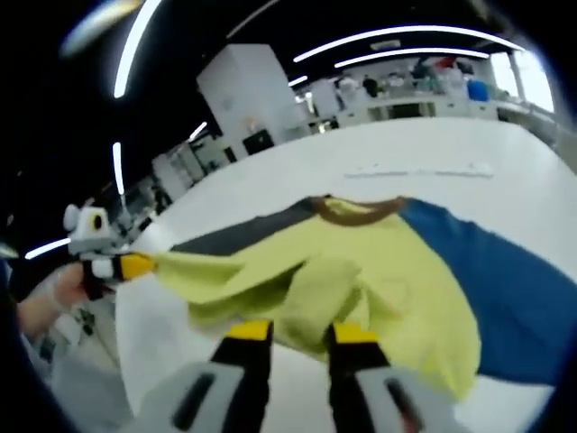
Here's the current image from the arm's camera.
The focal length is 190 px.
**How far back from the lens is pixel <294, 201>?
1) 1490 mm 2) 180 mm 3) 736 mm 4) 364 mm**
4

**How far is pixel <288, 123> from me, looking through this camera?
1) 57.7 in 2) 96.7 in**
2

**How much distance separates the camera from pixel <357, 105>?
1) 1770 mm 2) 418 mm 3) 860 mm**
1

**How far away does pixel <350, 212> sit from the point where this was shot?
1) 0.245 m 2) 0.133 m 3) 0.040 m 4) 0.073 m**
1

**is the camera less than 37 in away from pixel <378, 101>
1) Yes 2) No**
2

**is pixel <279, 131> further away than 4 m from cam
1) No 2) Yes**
1

